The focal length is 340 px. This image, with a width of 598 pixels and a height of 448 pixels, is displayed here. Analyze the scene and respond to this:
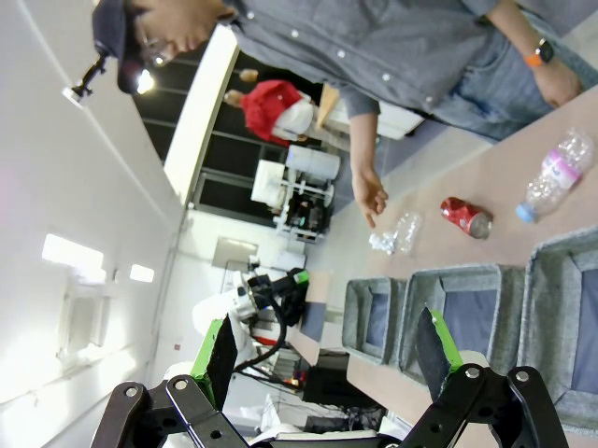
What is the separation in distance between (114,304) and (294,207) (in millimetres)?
2633

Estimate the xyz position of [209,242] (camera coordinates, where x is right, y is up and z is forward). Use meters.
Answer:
(-1.506, -0.192, 5.818)

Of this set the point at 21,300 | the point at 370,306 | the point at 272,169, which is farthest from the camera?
the point at 272,169

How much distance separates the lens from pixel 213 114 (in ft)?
20.584

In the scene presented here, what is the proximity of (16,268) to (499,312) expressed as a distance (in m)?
2.267

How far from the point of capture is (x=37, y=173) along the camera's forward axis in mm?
1647

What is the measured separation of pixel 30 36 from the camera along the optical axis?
1.164 meters

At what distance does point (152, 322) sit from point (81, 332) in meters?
2.445

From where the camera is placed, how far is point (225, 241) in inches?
229.99

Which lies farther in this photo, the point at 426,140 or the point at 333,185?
the point at 333,185

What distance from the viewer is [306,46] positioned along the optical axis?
23.91 inches

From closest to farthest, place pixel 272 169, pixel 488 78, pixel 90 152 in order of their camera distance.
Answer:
pixel 488 78, pixel 90 152, pixel 272 169

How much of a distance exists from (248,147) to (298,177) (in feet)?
6.963

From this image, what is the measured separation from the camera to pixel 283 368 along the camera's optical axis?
221.9 centimetres

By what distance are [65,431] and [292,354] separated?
222.7cm

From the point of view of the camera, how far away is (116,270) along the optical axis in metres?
3.250

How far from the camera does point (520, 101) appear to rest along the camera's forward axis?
0.566 metres

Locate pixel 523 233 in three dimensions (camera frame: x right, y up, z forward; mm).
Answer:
(375, -4, 482)

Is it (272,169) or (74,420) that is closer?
(74,420)

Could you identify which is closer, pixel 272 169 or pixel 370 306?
pixel 370 306

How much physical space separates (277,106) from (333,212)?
1.965 metres

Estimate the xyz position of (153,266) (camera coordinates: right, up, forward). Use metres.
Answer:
(-2.037, -0.504, 4.590)

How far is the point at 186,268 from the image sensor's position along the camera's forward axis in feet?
18.482
